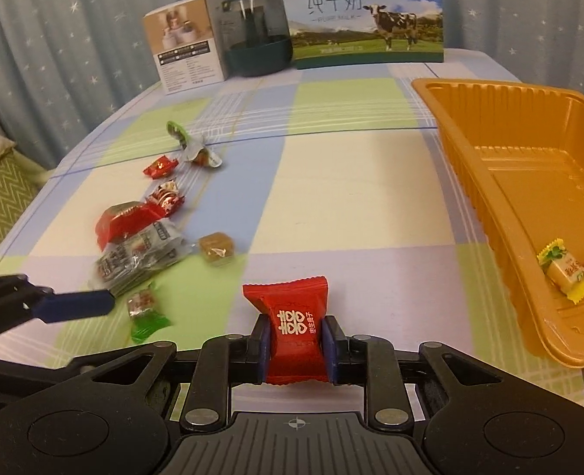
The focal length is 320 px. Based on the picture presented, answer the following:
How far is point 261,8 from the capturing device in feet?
1.536

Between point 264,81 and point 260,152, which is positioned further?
point 264,81

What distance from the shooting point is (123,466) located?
0.038 metres

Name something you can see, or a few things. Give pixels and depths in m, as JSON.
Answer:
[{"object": "milk carton box", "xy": [361, 24], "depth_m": 0.464}, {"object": "dark jar", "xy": [253, 41], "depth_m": 0.510}, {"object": "red wrapped candy", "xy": [295, 327], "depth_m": 0.136}, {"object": "yellow candy", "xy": [563, 269], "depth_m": 0.153}, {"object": "orange tray", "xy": [470, 162], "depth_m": 0.161}, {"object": "white box", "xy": [183, 49], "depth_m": 0.526}]

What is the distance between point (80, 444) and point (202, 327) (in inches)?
6.24

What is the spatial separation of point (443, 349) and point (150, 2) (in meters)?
0.947

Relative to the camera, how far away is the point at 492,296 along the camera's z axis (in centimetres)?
17.0

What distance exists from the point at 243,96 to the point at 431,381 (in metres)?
0.497

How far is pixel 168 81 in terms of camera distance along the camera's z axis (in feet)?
1.886

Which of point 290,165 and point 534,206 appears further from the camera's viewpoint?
point 290,165

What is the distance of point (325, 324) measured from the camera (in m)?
0.126

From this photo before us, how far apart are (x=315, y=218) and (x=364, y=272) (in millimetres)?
64

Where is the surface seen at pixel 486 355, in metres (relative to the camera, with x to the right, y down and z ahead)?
(0.106, 0.064, 0.146)

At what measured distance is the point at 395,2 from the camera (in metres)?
0.424

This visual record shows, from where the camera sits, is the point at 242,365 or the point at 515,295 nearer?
the point at 242,365

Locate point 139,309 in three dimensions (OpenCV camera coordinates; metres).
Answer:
(-0.102, 0.047, 0.196)

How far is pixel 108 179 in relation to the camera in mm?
375

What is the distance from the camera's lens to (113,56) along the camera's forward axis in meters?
0.750
